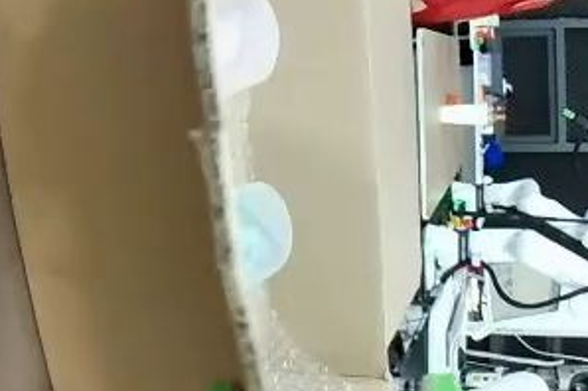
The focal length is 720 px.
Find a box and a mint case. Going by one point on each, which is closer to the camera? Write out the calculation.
Box: at (93, 97), depth ≈ 24.1 cm
Mint case: at (261, 234), depth ≈ 43.4 cm
Comparison: 24.1 < 43.4
Closer: box
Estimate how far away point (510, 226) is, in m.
2.474
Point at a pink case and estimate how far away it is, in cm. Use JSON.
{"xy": [245, 40], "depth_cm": 41.1}
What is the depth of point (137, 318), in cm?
26.1
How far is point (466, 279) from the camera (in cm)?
319.8
